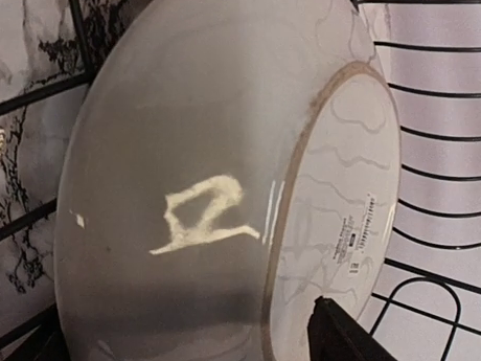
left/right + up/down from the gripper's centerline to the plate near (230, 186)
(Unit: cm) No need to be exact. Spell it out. right one centimetre / up four centimetres
